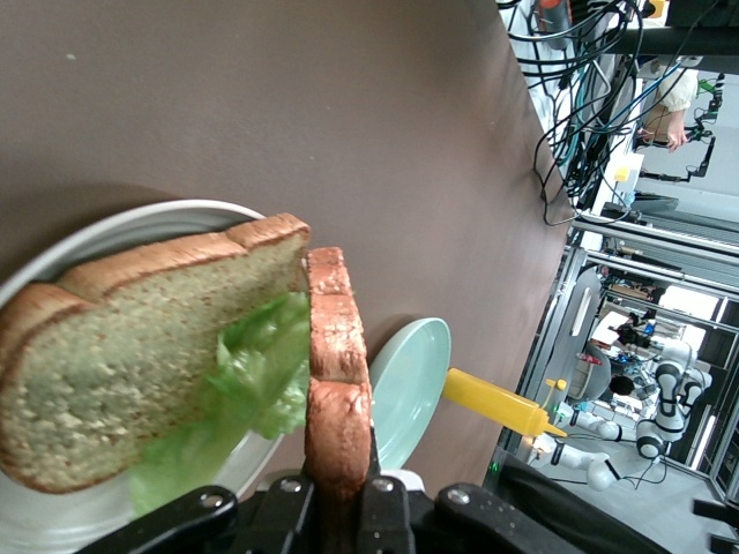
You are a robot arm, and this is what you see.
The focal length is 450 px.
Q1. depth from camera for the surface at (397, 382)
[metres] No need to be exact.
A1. Close to 0.51m.

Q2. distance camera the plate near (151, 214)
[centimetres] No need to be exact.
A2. Its depth is about 18cm.

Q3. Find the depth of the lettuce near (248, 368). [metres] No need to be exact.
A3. About 0.23m.

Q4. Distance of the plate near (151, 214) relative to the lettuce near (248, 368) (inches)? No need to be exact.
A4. My estimate is 4in.

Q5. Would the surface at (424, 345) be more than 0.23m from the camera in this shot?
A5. yep

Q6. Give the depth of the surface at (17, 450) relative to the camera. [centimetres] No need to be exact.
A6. The surface at (17, 450) sits about 16cm away.

